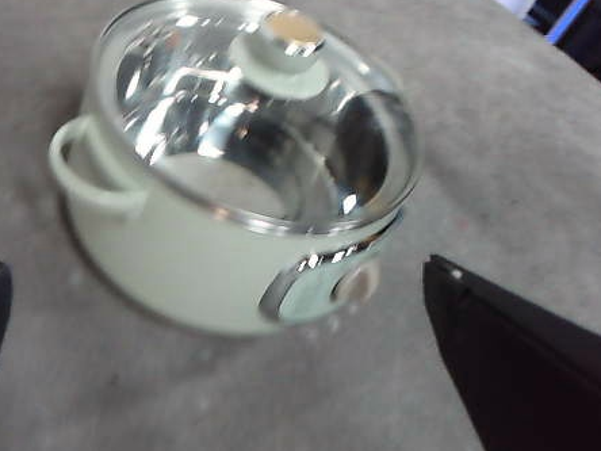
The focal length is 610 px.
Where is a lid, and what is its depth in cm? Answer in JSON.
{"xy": [249, 114], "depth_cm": 52.1}
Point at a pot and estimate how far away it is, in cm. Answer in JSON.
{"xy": [224, 234], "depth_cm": 35.5}
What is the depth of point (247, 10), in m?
0.504
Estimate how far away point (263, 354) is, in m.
0.447
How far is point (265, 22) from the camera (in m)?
0.397
